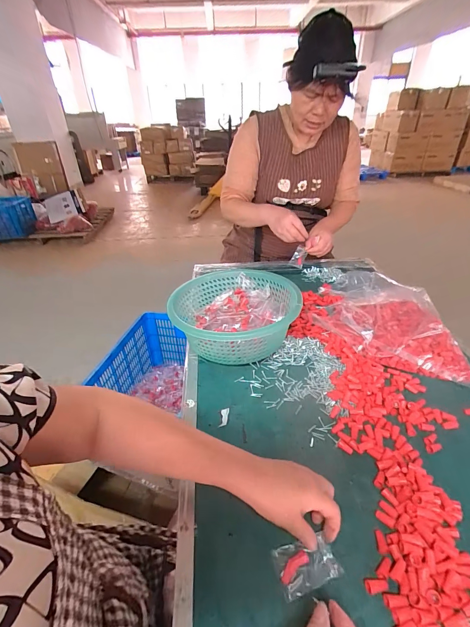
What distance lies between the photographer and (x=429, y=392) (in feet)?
1.836

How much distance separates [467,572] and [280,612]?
0.208m

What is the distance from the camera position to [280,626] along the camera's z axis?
1.006 ft

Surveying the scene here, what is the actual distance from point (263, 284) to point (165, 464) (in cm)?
48.8

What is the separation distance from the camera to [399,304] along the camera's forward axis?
29.08 inches

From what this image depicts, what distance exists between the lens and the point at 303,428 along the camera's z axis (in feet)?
1.641

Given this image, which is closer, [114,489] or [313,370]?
[313,370]

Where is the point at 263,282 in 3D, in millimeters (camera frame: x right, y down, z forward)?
(71, -77, 748)

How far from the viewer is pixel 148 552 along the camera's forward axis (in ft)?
1.439

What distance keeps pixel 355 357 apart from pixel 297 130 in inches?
32.64

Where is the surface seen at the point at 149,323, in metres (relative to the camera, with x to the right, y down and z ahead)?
(-0.463, 0.056, 1.654)

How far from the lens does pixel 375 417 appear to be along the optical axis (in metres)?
0.505

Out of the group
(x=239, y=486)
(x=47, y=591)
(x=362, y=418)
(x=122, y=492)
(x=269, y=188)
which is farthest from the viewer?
(x=122, y=492)

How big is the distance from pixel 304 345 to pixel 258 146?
2.380ft

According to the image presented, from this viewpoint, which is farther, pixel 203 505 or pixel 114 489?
pixel 114 489

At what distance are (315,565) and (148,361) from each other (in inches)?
59.94

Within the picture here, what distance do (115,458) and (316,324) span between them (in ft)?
1.702

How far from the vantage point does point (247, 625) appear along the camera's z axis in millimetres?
309

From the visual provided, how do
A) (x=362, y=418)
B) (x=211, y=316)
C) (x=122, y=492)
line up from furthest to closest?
(x=122, y=492), (x=211, y=316), (x=362, y=418)

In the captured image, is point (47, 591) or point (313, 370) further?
point (313, 370)

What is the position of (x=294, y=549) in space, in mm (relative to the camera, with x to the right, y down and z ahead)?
(70, 276, 356)

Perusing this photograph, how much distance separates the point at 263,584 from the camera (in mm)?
335

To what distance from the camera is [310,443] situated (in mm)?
482
